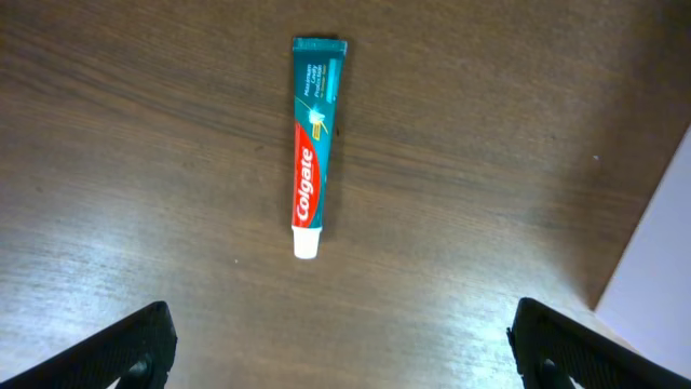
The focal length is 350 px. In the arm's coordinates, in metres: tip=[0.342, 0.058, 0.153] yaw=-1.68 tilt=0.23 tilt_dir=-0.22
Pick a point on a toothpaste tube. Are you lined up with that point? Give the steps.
Toothpaste tube: pixel (317, 53)
Going straight down, the gripper lands at: (339, 191)
Gap right in the picture: about -0.013 m
Gap up in the picture: about 0.092 m
Picture right, in the arm's axes = (cos(yaw), sin(yaw)) = (cos(-1.68), sin(-1.68)) = (-0.109, -0.994)
Picture up, in the arm's axes = (-sin(yaw), cos(yaw)) = (0.994, -0.109)
Move = gap right * picture right + gap up * picture up = -0.013 * (-0.109, -0.994) + 0.092 * (0.994, -0.109) = (0.093, 0.003) m
Goal = tip + move = (0.342, 0.058) + (0.093, 0.003) = (0.435, 0.061) m
Length of the move = sqrt(0.093^2 + 0.003^2) = 0.093 m
Lined up (within 0.02 m)? 0.093 >= 0.02, so no
